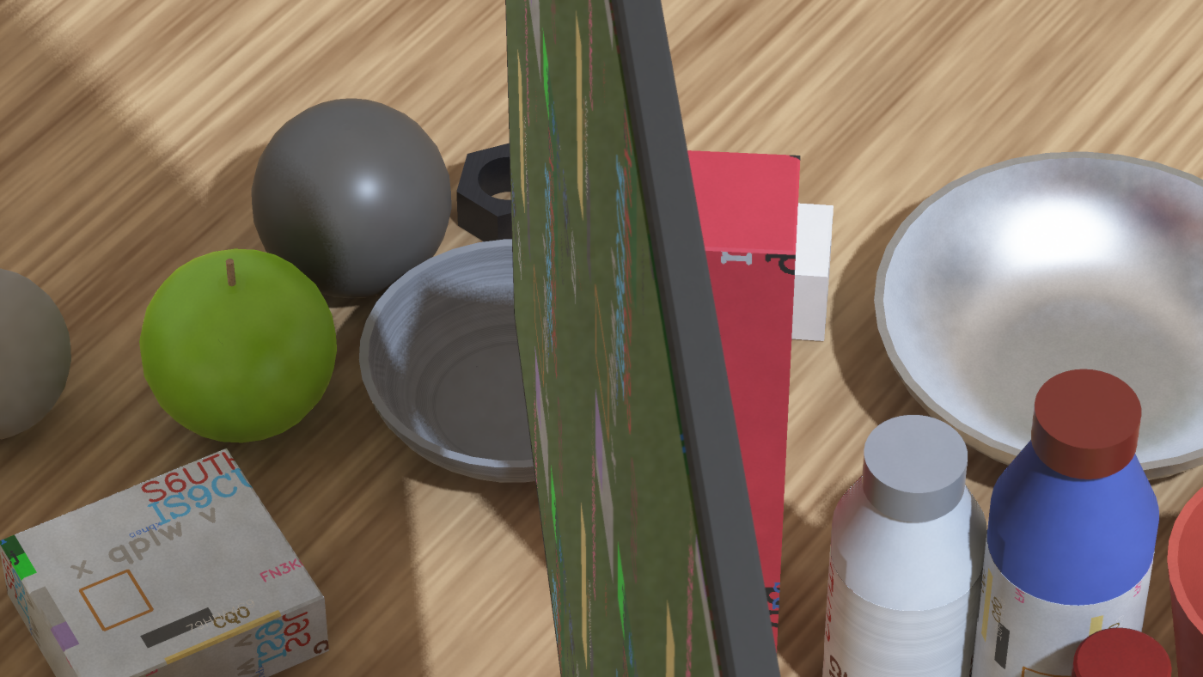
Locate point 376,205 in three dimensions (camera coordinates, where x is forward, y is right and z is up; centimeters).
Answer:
(129.3, -7.3, 4.3)

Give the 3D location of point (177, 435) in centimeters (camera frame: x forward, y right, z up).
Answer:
(129.8, -13.9, -3.2)

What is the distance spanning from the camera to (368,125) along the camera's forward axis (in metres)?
1.302

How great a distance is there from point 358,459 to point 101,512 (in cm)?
9.4

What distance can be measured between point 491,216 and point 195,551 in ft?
0.593

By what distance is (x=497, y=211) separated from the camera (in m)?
1.343

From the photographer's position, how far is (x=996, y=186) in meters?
1.335

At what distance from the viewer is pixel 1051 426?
110.9 cm

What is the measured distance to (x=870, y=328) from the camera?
132.9cm

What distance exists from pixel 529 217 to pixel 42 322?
27.2cm

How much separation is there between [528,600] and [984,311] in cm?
19.2

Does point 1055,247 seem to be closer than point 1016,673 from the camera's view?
No

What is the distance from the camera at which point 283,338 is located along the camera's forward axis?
125.9 centimetres

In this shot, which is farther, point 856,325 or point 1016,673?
point 856,325

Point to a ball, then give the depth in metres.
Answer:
(351,196), 1.291 metres

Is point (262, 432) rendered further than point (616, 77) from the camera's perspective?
Yes

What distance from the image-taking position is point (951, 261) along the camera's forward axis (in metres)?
1.329

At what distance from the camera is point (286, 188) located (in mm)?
1298
